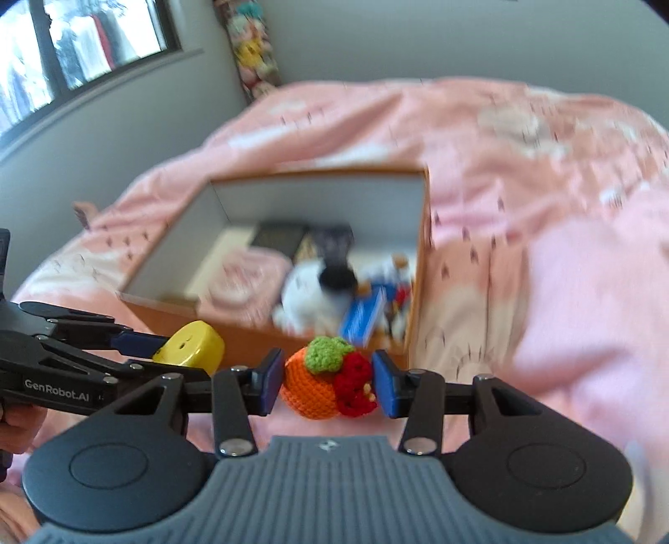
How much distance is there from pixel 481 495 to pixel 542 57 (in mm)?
2115

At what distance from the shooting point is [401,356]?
192 mm

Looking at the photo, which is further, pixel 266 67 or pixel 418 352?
pixel 266 67

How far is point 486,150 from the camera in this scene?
1.346 ft

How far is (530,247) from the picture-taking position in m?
0.266

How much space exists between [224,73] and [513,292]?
2153 mm

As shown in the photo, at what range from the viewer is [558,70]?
1.135m

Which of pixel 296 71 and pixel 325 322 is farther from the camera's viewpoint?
pixel 296 71

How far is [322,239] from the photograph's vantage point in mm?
397

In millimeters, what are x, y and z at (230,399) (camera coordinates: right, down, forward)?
(-26, 31, 76)

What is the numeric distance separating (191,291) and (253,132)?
1.923 feet

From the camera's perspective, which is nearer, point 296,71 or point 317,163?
point 317,163

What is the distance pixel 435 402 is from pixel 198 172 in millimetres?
625

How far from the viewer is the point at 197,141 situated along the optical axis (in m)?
1.644

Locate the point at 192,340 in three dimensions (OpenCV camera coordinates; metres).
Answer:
(-0.084, 0.036, 0.178)

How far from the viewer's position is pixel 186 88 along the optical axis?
1446 millimetres

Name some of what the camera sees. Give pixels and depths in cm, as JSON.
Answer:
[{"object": "orange crochet toy", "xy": [322, 383], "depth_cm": 12.9}, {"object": "tape measure", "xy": [190, 347], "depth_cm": 17.5}, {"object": "pink bedspread", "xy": [544, 234], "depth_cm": 26.9}]

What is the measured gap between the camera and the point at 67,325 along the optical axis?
151mm
